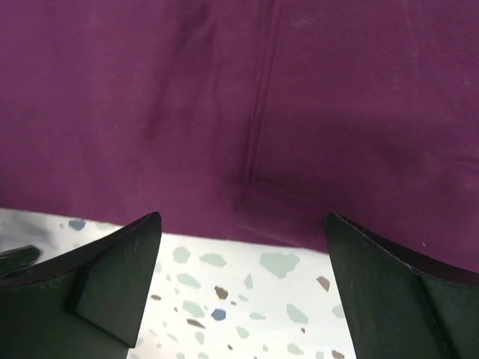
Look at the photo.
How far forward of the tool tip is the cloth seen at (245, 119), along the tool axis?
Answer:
About 52 millimeters along the axis.
